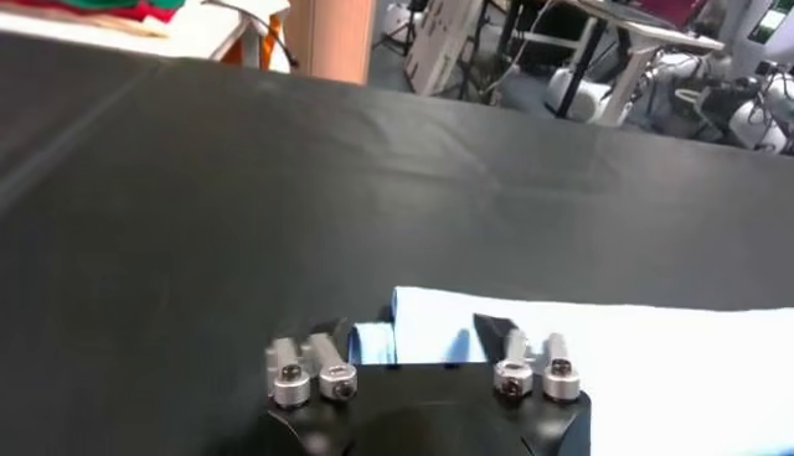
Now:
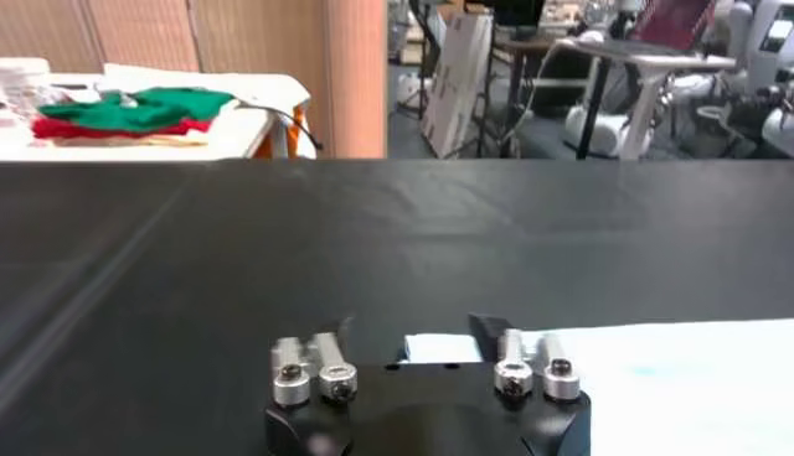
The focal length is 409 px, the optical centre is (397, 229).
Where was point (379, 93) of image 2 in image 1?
[364, 18]
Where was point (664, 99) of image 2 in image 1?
[649, 74]
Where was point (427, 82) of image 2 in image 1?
[417, 16]
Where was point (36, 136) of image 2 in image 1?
out of view
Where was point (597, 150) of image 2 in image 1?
[575, 116]
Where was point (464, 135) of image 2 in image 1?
[447, 79]
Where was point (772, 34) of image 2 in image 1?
[763, 23]
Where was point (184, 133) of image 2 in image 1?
[140, 19]
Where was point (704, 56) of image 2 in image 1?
[696, 35]
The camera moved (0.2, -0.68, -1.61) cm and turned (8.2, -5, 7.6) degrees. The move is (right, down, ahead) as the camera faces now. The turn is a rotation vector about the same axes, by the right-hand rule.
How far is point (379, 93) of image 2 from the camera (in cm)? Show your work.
In image 1: (364, 18)
Lens distortion: small
Corrected for the turn = (364, 18) rotated by (-8.2, 5, -7.6) degrees = (379, 92)
Shift in y = 92 − 93 = -1 px, too small to triangulate
Depth ≈ 140.8 cm
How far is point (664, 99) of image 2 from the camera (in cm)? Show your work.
In image 1: (649, 74)
Lens distortion: small
Corrected for the turn = (649, 74) rotated by (-8.2, 5, -7.6) degrees = (667, 97)
Shift in x = 667 − 664 = 3 px, too small to triangulate
Depth ≈ 183.3 cm
